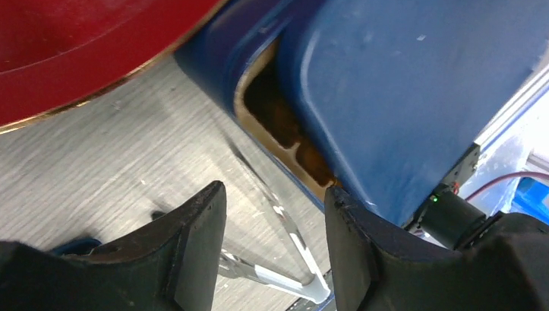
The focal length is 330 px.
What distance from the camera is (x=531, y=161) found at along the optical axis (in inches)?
25.77

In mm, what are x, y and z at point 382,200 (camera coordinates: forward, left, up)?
(196, -65, -27)

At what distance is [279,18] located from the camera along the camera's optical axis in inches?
4.20

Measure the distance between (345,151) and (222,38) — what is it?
7.2cm

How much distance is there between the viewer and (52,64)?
122 millimetres

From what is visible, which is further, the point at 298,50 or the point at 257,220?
the point at 257,220

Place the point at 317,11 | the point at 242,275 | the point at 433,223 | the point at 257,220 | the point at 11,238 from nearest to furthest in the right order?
the point at 317,11, the point at 11,238, the point at 257,220, the point at 242,275, the point at 433,223

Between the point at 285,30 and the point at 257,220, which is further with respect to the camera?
the point at 257,220

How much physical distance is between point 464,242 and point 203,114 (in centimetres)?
34.9

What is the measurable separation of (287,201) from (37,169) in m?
0.17

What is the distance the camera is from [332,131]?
0.13 metres

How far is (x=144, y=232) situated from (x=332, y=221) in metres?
0.07

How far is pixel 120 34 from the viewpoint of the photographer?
0.13 meters

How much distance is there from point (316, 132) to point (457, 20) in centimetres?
8.9

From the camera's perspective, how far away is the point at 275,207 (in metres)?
0.26

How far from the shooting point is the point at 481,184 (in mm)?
551

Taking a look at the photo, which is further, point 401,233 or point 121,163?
point 121,163

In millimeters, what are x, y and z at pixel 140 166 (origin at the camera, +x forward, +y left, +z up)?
(174, 70, -6)

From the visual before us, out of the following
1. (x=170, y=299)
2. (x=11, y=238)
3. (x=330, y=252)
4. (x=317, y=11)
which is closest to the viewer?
(x=170, y=299)

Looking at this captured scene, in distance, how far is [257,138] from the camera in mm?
124

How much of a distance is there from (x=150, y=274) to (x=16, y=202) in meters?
0.13

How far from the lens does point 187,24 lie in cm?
12.4

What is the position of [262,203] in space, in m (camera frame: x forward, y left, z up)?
(0.248, 0.009, -0.036)
